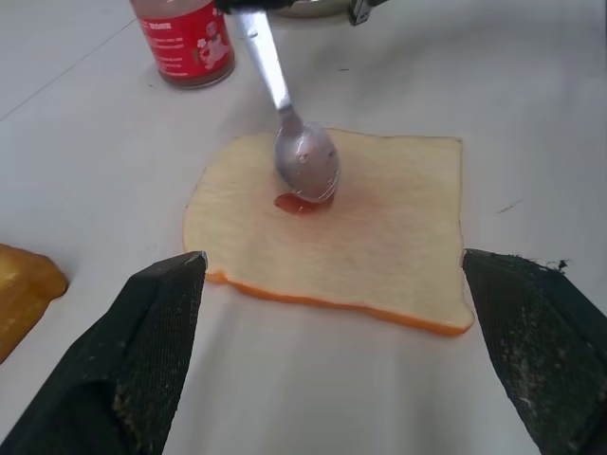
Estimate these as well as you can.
Of pixel (287, 421) and pixel (64, 81), nearest the camera position is pixel (287, 421).
Relative to the camera, the slice at (302, 248) sits at a depth of 17.5 centimeters.
Seen from the camera, pixel (194, 173) lies at a depth of 22.2 centimeters.
Looking through the camera, pixel (343, 119) is about 24.1 centimeters away.
Comparing pixel (216, 354) and pixel (174, 300), the more distant object is pixel (216, 354).
The direct distance between pixel (343, 119) and the slice at (302, 248) works out to 10.7 centimeters.
